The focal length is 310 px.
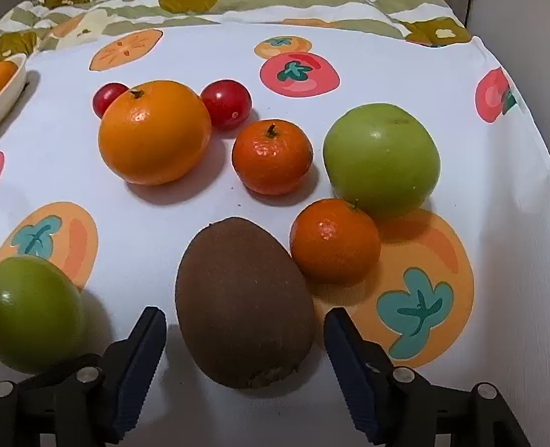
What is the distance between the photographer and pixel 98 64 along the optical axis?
0.251 metres

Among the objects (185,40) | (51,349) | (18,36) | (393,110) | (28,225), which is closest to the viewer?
(51,349)

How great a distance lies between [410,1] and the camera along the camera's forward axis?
2.063 feet

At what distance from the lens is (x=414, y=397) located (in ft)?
0.210

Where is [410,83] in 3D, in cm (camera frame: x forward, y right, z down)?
(20.2, 10.7, -10.7)

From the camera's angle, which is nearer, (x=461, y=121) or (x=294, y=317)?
(x=294, y=317)

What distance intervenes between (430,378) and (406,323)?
0.091ft

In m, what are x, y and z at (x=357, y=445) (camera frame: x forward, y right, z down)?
(0.097, 0.036, 0.088)

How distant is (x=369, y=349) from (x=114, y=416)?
75 mm

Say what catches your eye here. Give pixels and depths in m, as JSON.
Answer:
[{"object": "brown kiwi", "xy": [244, 301], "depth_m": 0.094}, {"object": "large green apple", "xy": [382, 158], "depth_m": 0.113}]

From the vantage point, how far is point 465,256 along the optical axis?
0.441 feet

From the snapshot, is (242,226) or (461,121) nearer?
(242,226)

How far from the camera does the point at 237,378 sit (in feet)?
0.298

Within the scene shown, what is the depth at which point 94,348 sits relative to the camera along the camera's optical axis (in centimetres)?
11.9

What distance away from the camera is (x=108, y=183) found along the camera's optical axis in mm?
168

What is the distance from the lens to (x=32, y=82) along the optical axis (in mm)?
262

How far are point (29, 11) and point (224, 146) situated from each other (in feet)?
4.944

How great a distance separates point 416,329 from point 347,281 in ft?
0.138
